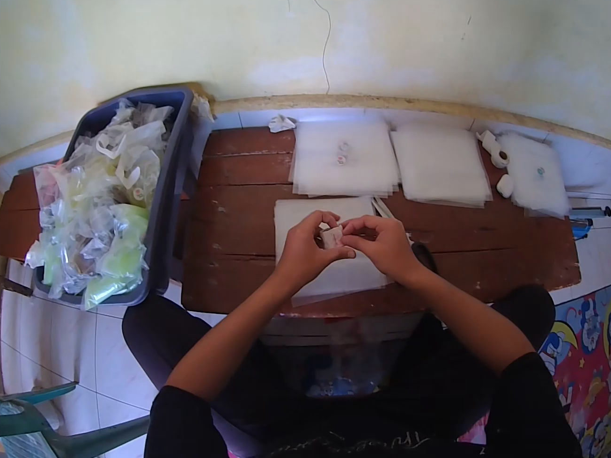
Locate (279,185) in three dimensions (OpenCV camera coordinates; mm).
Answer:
(-56, -94, 608)

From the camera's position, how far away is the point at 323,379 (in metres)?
0.732

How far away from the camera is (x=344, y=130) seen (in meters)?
0.642

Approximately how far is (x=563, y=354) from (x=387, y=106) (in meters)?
1.090

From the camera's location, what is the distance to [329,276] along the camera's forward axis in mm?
566

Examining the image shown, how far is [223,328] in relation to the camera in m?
0.360

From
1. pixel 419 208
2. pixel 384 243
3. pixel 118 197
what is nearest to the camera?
pixel 384 243

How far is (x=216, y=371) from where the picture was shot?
354 mm

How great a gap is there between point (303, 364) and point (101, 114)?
0.855 meters

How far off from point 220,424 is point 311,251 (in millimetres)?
329

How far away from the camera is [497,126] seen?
620mm

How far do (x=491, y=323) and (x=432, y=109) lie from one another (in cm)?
53.3

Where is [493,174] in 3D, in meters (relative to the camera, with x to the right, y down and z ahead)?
(0.461, -0.133, 0.589)

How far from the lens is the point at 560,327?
2.338 ft

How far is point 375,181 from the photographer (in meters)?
0.591

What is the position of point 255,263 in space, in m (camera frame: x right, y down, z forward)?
(-0.098, 0.067, 0.559)

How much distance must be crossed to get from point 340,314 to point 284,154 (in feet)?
1.194

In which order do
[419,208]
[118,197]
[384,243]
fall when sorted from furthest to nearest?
[419,208] → [118,197] → [384,243]

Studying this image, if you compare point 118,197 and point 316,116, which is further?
point 316,116

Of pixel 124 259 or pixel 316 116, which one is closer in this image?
pixel 124 259

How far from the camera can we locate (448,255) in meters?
0.545

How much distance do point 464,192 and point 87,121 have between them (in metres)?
0.948

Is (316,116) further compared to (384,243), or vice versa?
(316,116)
